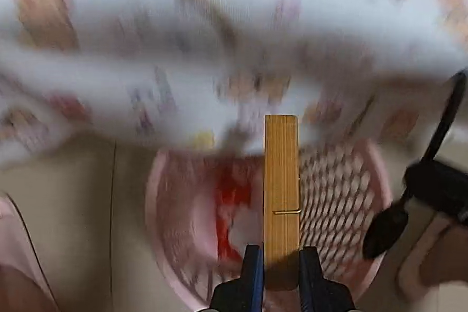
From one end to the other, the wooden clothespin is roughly 73 mm.
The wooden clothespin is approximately 15 mm in width.
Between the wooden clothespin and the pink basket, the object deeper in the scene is the pink basket.
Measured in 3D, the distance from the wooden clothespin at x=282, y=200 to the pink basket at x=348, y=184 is 265 mm.
